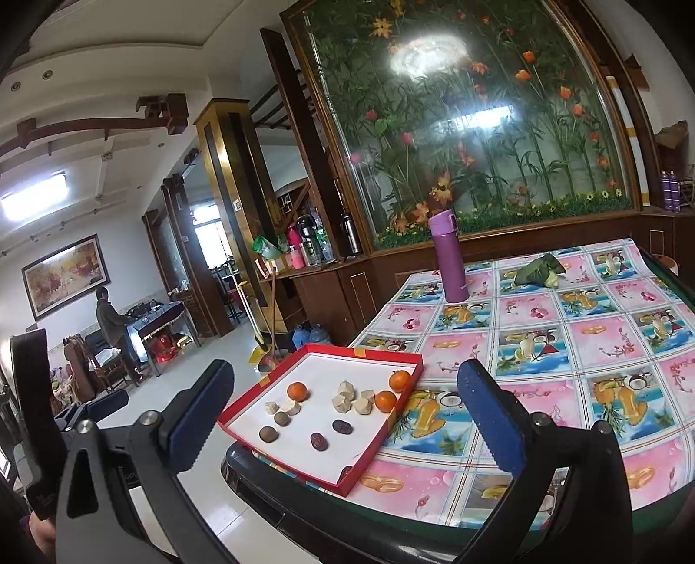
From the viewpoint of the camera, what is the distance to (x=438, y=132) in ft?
4.245

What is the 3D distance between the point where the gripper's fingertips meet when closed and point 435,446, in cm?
23.3

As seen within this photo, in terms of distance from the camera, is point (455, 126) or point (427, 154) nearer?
point (455, 126)

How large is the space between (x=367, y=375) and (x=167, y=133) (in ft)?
12.146

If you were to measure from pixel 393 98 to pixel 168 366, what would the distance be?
3979mm

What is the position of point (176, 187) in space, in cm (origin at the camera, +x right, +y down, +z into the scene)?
(-250.9, -147.5, 321.7)

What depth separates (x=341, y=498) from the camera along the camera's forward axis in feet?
0.761

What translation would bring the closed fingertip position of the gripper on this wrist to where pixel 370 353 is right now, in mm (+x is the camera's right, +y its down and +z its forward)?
(47, 88, 352)

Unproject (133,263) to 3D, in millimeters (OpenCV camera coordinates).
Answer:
(-3958, -421, 3861)

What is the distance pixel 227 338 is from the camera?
11.453 ft

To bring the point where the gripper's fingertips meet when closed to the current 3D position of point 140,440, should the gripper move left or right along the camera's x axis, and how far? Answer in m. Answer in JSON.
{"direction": "left", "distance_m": 0.060}

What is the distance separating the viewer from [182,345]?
12.010ft

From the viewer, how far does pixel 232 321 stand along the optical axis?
405.0cm

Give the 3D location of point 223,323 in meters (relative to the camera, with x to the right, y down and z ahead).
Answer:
(-1.833, 0.566, 3.725)

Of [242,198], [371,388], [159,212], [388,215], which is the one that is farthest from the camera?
[159,212]

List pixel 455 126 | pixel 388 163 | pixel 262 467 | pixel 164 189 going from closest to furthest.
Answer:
pixel 262 467
pixel 455 126
pixel 388 163
pixel 164 189

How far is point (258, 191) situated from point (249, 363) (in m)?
1.664

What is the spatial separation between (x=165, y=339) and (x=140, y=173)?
106.07 inches

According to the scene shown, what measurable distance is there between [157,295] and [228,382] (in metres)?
5.454

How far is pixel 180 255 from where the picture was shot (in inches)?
135.57

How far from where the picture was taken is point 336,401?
0.374 metres

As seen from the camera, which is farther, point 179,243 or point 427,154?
point 179,243

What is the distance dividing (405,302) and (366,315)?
115.9 cm

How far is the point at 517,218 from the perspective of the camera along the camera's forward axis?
4.038 feet

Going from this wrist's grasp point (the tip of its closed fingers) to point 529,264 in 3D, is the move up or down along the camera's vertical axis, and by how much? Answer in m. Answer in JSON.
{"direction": "up", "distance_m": 0.093}

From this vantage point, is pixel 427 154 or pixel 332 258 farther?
pixel 332 258

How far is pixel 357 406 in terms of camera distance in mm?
361
